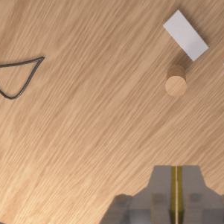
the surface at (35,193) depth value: 58 centimetres
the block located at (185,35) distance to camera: 35 centimetres
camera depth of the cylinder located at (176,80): 34 centimetres
